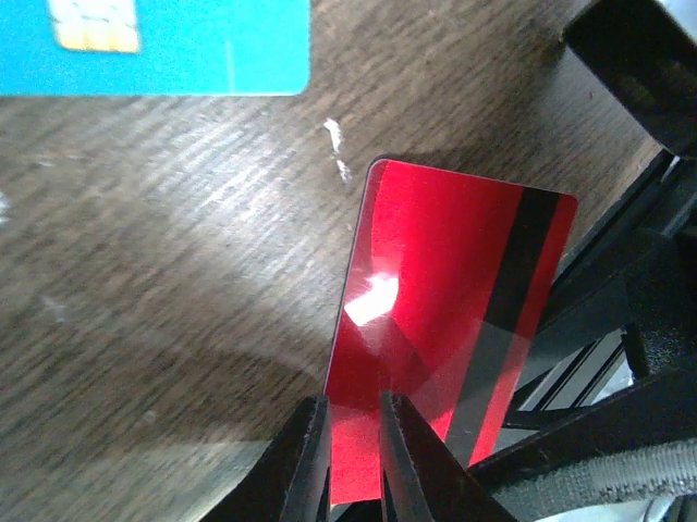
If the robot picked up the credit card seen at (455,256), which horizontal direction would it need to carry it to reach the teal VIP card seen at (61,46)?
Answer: left
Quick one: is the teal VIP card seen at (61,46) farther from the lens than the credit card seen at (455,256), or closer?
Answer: closer
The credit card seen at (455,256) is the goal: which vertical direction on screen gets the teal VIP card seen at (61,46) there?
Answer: down
